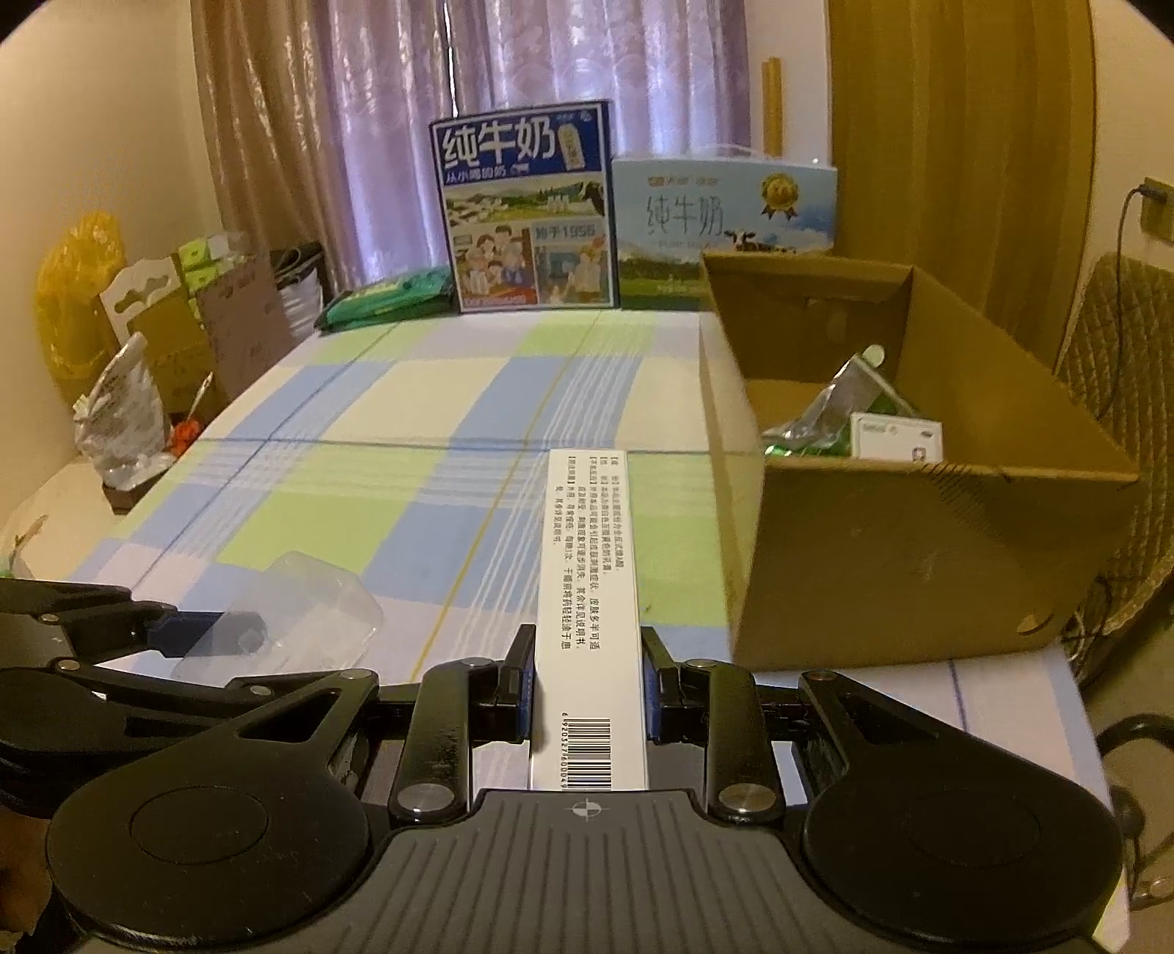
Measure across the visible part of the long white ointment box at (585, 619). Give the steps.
Real span ≈ 2.3 cm
Edge pixels: (537, 619), (640, 621)
Apparent span = √((640 − 537)² + (621 − 619)²) = 103 px
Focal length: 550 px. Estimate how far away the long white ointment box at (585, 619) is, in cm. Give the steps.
Distance from the camera = focal length × real span ÷ apparent span = 550 × 2.3 ÷ 103 = 12.3 cm
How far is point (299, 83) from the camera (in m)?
1.168
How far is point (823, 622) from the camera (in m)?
0.237
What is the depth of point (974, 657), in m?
0.248
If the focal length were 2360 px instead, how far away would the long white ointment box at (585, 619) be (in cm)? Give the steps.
Distance from the camera = focal length × real span ÷ apparent span = 2360 × 2.3 ÷ 103 = 52.7 cm
